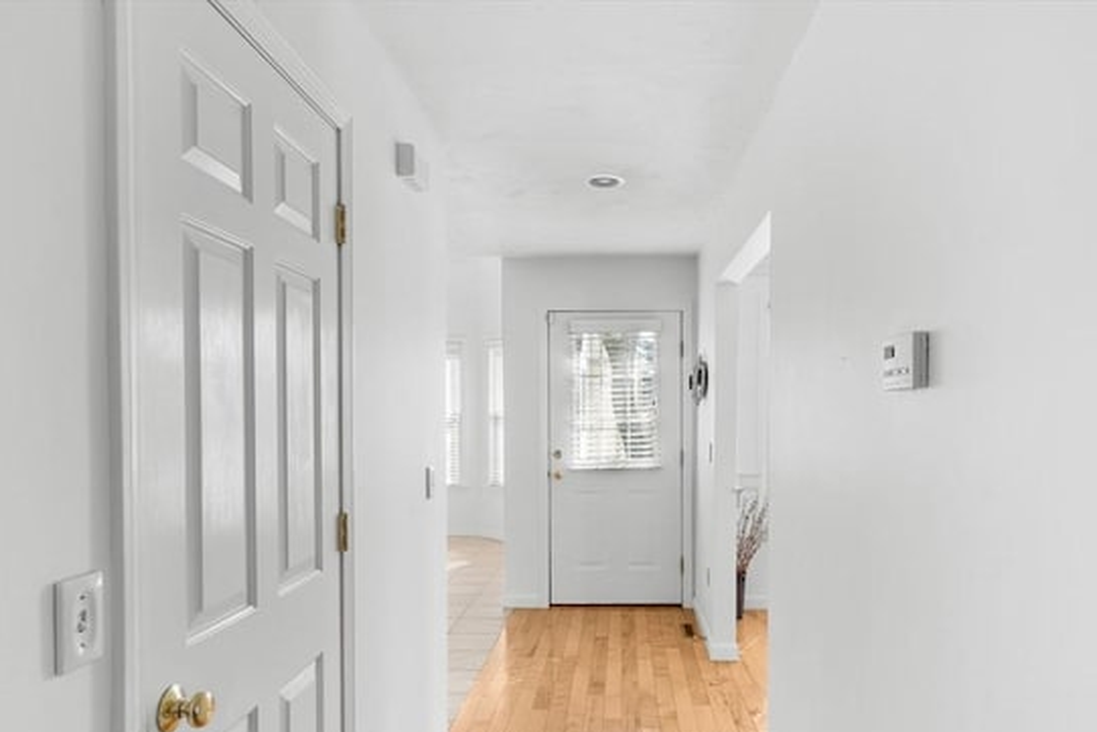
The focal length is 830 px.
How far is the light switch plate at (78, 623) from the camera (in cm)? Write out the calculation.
Opposite edges: (77, 575), (77, 669)
Real span ~ 11.6 cm
Span in the image = 669 - 575 = 94 px
Distance = focal length * real span / span in the image = 830 * 11.6 / 94 = 102.4 cm
